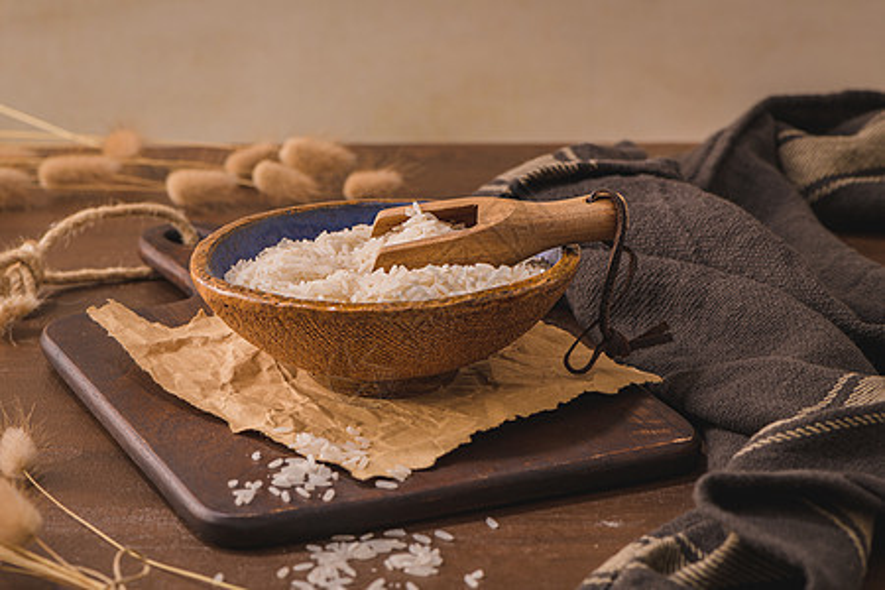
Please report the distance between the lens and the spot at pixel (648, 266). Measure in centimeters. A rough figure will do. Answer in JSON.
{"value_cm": 71}

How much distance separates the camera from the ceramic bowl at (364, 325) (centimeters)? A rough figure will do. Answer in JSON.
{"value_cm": 58}

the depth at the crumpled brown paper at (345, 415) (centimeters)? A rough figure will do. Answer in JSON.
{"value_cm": 62}

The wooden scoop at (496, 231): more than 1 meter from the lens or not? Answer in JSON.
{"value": false}

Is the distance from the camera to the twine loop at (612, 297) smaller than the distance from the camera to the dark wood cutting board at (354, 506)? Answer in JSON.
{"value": false}

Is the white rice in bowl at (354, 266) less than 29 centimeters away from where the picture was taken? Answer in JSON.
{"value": false}

